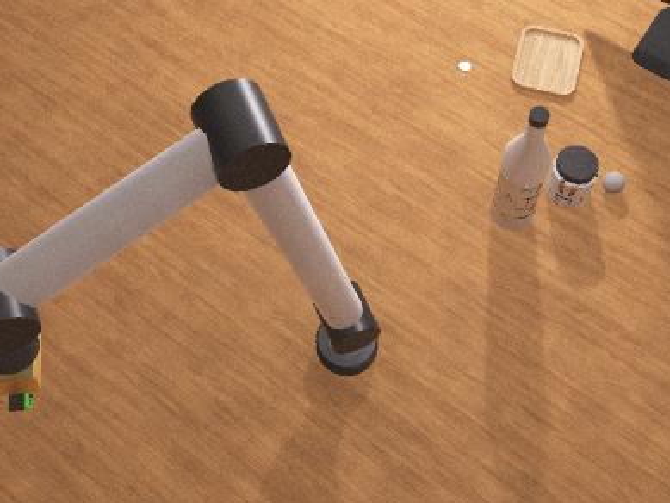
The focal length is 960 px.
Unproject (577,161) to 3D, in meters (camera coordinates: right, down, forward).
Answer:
(0.411, -0.153, 1.607)

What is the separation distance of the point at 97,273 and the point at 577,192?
2.702 feet

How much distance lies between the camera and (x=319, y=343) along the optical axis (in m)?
1.535

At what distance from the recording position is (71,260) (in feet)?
3.078

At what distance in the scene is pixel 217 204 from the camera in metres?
1.690

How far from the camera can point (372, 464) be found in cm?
148.6

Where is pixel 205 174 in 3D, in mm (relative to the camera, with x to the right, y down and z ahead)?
(-124, -74, 919)

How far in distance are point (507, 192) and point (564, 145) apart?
0.243m

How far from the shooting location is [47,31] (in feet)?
6.137

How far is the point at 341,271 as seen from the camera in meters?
1.281

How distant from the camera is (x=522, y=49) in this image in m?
1.830

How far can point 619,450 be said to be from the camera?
148.8 centimetres
